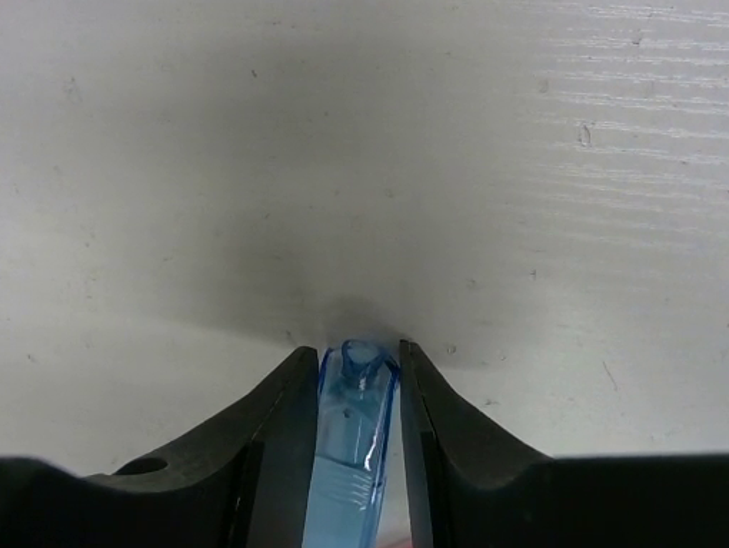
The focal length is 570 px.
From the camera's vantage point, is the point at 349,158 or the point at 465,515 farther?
the point at 349,158

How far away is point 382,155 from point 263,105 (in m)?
0.03

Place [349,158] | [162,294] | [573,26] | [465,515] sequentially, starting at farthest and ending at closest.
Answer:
[162,294]
[349,158]
[573,26]
[465,515]

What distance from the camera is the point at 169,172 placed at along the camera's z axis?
0.458 ft

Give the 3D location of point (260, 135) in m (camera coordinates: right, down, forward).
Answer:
(-0.024, -0.032, 0.130)

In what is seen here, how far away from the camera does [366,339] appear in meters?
0.15

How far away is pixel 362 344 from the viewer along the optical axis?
0.494ft

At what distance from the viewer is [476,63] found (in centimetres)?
11.3

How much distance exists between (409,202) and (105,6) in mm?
79

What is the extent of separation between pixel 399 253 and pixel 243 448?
0.07 metres

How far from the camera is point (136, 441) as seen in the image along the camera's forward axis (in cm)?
18.9

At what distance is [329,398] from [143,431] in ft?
0.25

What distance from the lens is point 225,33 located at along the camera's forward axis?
0.398ft

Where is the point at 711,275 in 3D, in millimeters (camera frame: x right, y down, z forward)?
(77, 0, 123)

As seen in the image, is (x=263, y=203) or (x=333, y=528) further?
(x=333, y=528)

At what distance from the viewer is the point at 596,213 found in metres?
0.12

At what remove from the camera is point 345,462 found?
0.503ft

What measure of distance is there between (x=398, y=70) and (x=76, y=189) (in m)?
0.09

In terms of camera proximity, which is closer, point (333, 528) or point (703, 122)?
point (703, 122)

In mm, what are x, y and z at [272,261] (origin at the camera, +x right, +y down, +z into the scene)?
(-23, -3, 145)

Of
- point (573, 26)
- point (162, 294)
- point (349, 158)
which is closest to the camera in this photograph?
point (573, 26)

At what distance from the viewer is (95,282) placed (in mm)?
161

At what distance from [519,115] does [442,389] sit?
58 mm
